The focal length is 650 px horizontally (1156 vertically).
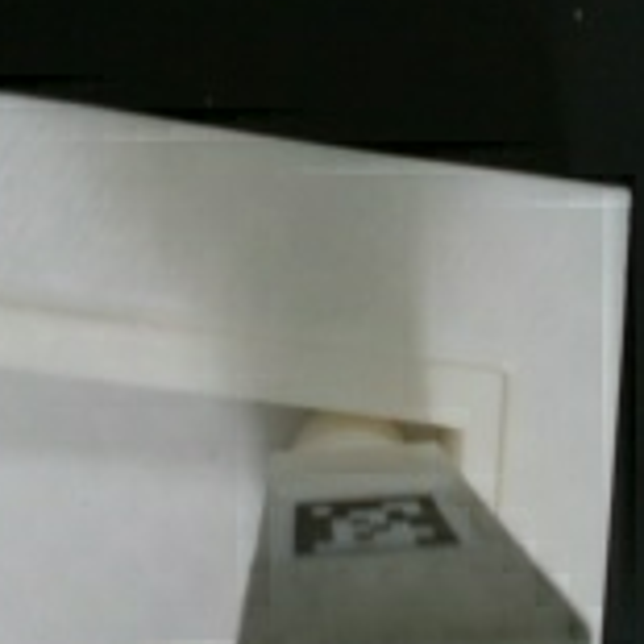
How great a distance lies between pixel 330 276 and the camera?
0.12 meters

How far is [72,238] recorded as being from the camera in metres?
0.12

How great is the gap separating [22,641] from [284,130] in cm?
8.7

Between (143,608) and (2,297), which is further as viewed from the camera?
(143,608)

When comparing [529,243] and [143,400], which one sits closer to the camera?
[529,243]

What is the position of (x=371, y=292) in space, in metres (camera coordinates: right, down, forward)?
(0.009, -0.003, 0.117)

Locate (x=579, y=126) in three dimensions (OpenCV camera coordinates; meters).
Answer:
(0.056, -0.024, 0.143)

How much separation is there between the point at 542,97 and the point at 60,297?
3.96 inches

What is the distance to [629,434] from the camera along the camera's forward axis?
0.483 ft

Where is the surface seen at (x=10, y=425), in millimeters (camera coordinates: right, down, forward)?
(-68, 13, 146)

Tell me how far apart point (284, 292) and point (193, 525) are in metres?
0.05

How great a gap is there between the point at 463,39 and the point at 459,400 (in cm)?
4.9

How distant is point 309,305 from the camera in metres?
0.12

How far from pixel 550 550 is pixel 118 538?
0.302 feet

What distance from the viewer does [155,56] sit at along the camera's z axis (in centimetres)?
14.3

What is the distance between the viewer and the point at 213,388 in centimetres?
11.9

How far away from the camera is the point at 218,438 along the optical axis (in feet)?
0.48

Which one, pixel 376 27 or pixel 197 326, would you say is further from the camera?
pixel 376 27

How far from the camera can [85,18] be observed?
14.2cm

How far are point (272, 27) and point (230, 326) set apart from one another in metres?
0.04

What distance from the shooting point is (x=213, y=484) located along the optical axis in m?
0.15
